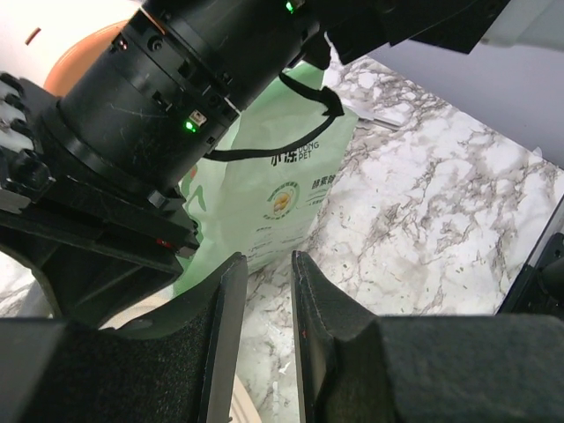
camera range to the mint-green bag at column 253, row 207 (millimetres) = 330
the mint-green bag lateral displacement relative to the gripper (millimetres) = 22 to the left
